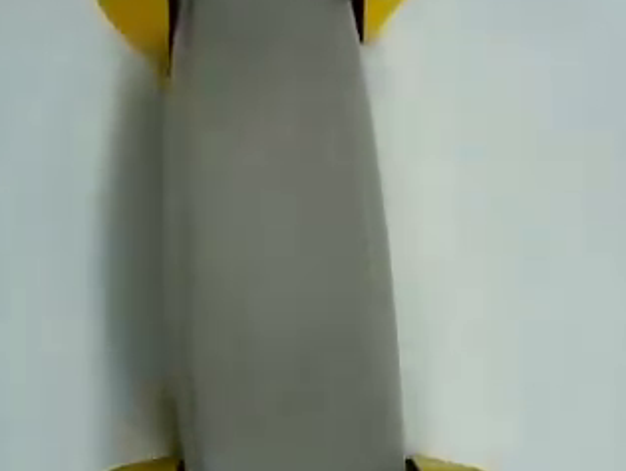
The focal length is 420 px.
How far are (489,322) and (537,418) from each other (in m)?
0.041

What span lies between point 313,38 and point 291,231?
0.059 meters

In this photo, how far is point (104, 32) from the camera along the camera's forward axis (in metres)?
0.143

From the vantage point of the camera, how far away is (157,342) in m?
0.119

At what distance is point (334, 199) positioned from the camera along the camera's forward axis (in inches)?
4.06

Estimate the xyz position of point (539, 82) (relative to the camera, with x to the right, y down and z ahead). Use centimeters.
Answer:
(9.8, -6.8, 15.5)

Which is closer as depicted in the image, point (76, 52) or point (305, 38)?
point (305, 38)

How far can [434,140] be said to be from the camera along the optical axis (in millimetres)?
142

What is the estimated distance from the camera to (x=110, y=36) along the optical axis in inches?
5.60

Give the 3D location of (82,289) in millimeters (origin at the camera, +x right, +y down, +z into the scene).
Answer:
(-74, 16, 121)

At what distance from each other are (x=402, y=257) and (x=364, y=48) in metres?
0.080

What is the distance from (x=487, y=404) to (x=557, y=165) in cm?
9.5

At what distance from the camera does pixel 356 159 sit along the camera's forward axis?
0.107 metres

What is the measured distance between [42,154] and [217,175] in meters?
0.082

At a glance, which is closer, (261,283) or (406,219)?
(261,283)

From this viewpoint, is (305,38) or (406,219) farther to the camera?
(406,219)

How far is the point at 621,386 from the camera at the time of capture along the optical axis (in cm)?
13.0

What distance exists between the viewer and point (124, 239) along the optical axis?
0.125 meters

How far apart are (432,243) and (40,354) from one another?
13.6 cm

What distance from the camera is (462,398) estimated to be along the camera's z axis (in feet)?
0.405

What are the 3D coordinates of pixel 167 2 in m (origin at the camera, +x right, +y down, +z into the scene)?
(-0.042, -0.071, 0.107)
